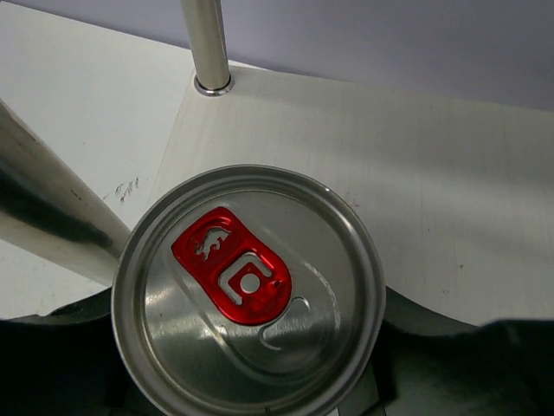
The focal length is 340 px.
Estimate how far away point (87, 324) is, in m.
0.062
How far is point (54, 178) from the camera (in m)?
0.086
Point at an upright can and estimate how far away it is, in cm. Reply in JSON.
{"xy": [249, 290], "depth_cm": 7.6}
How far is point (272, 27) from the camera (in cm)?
30.6
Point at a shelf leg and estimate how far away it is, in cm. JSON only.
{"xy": [206, 44], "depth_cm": 21.5}
